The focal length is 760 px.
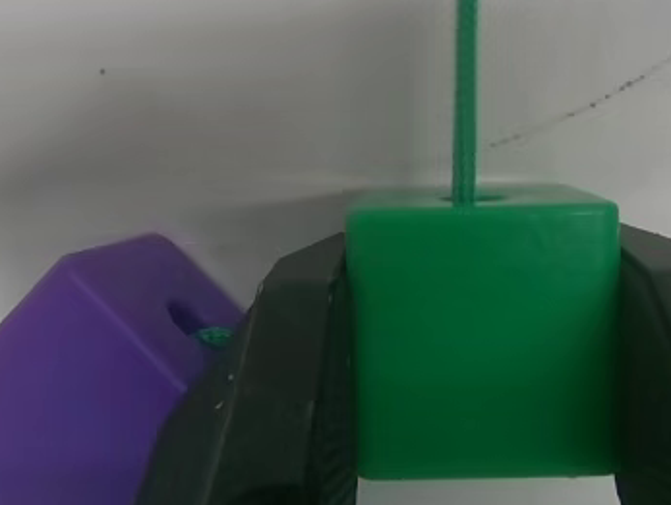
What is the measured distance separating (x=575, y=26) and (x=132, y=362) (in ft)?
0.247

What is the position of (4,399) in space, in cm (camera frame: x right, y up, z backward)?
(-4.0, -1.8, -9.9)

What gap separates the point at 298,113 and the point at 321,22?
1.4cm

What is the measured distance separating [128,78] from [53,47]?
1.3cm

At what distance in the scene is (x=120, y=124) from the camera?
11.8 centimetres

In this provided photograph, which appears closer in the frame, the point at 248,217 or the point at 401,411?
the point at 401,411

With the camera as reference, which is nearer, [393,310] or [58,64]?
[393,310]

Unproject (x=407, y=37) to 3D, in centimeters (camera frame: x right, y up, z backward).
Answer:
(1.0, 3.1, -10.8)

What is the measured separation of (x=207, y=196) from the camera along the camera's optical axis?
4.69 inches

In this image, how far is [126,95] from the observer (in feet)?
0.384

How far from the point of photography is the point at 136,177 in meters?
0.120

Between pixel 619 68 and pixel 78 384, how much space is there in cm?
8.4

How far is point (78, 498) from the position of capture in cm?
9.9

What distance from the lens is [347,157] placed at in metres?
0.114

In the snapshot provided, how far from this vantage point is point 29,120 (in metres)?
0.121

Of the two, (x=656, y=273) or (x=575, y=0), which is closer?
(x=656, y=273)

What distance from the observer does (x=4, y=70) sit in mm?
119

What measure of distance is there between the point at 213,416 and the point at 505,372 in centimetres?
3.1

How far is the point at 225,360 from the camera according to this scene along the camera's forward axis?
7.0 cm

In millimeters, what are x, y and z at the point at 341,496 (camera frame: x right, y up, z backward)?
(1, -22, -72)

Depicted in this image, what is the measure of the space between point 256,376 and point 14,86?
7.6 centimetres
